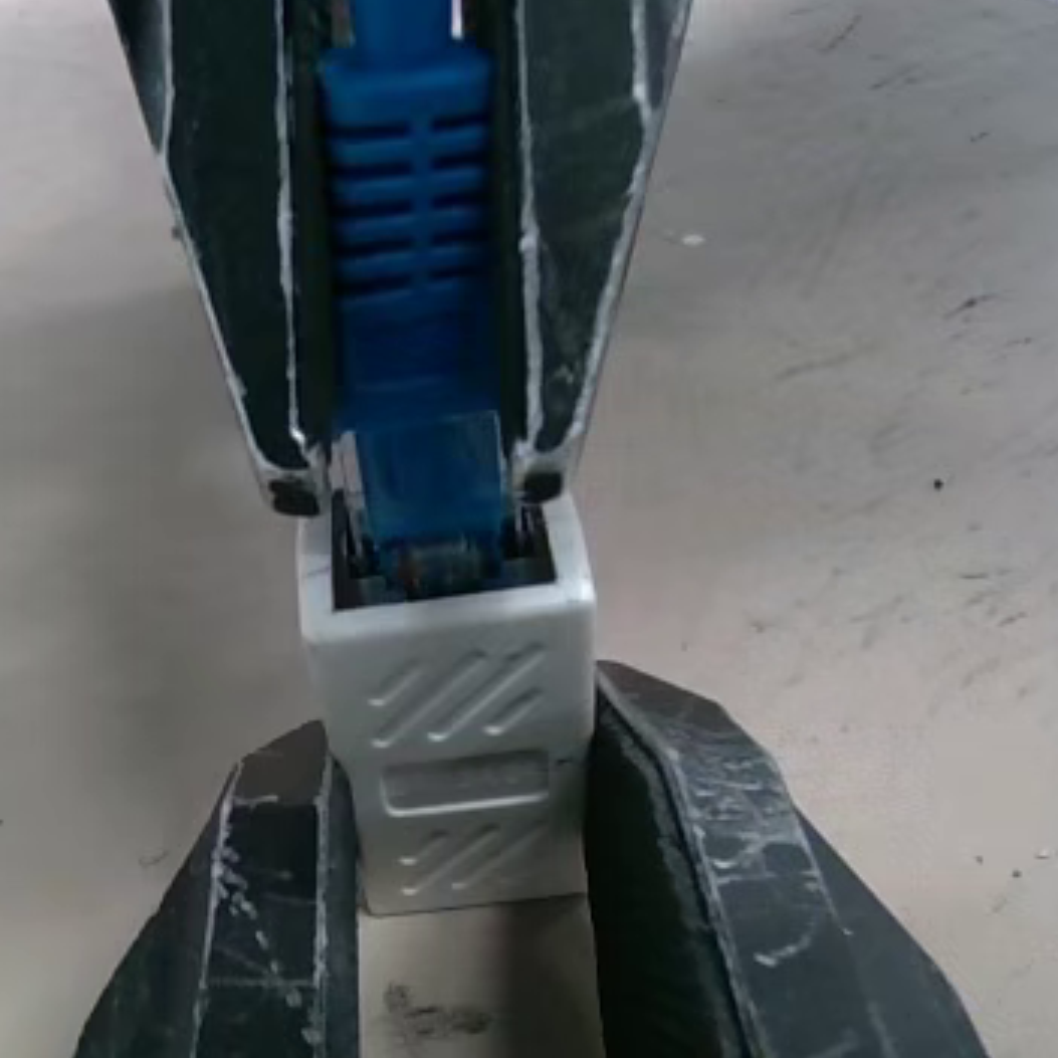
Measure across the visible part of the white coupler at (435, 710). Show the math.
Physical size ≈ 1.9 cm
Edge pixels: (325, 721), (592, 695)
Apparent size = √((592 − 325)² + (721 − 695)²) = 268 px
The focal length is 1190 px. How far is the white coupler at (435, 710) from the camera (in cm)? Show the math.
Distance from the camera = focal length × physical size / apparent size = 1190 × 1.9 / 268 = 8.4 cm
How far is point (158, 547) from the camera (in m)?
0.127
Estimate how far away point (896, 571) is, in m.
0.114
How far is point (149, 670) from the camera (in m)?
0.117
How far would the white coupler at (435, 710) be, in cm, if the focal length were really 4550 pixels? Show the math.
Distance from the camera = focal length × physical size / apparent size = 4550 × 1.9 / 268 = 32.3 cm
